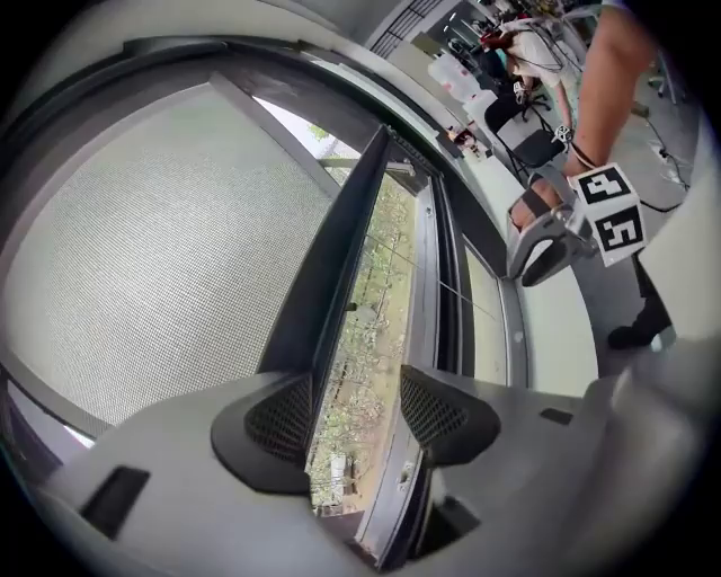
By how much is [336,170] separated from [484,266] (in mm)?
771

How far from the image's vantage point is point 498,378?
0.569m

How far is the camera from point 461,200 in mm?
486

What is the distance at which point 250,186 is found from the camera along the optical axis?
0.338m

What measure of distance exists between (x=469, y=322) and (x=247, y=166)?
1.917ft

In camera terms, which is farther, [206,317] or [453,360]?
[206,317]

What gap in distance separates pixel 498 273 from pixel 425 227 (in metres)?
0.648

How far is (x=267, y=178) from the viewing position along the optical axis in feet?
1.232

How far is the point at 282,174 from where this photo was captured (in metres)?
0.413

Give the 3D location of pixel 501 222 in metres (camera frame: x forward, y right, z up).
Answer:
(0.862, 0.922, 0.413)

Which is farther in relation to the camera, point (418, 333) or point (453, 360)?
point (418, 333)

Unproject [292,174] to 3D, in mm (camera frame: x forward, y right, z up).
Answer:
(441, -199, 342)

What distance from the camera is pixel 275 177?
0.395 meters

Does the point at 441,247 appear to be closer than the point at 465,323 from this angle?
No

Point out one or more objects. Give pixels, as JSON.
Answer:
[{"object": "bar", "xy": [332, 260]}]

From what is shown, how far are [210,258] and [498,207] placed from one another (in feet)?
4.915

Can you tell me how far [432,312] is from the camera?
0.771ft

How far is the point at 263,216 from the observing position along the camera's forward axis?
0.360 meters
